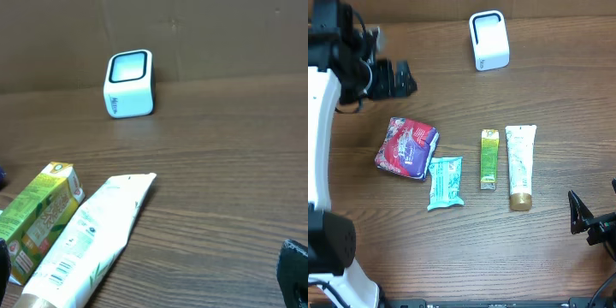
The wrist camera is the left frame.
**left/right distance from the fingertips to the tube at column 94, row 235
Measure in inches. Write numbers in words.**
two inches left

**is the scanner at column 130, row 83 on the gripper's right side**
no

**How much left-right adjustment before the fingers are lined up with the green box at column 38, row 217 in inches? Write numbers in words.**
four inches left

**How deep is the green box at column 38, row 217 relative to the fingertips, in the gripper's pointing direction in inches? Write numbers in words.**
seven inches

